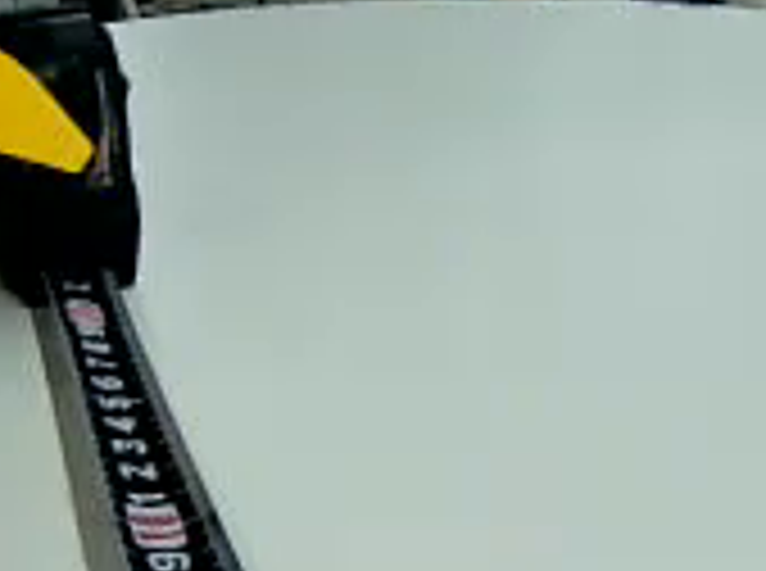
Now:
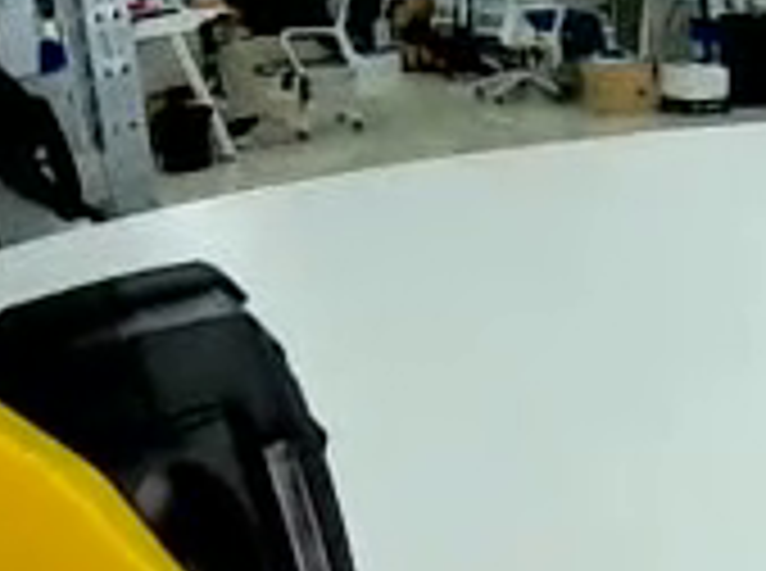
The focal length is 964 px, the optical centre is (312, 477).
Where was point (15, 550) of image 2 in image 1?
out of view
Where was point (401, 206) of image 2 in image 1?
[240, 34]
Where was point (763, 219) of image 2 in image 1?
[509, 54]
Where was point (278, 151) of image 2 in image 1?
[182, 19]
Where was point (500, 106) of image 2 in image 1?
out of view
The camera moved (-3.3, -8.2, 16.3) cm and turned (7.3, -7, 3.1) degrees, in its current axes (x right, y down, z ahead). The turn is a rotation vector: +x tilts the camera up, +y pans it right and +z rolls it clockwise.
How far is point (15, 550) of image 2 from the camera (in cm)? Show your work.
In image 1: out of view, so can't triangulate
Estimated depth ~ 8.8 cm
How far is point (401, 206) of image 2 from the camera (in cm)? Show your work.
In image 1: (240, 34)
Lens distortion: too large to triangulate
Estimated depth ~ 48.0 cm
